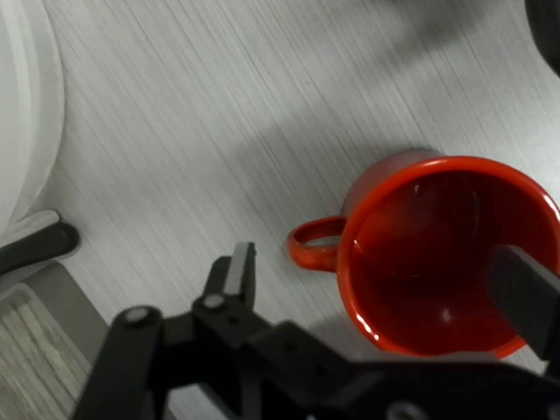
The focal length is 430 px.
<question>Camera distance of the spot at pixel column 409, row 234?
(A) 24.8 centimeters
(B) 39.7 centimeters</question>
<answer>A</answer>
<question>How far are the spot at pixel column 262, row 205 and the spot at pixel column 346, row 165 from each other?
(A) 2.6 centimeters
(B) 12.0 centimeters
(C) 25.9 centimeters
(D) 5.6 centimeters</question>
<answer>D</answer>
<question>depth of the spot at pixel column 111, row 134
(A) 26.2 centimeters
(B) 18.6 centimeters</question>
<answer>A</answer>
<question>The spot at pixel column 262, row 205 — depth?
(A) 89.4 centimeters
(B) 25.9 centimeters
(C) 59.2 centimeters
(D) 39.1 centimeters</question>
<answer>B</answer>
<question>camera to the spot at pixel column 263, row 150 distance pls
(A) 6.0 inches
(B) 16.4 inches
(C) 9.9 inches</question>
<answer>C</answer>
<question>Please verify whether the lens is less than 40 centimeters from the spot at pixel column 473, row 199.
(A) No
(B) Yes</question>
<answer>B</answer>
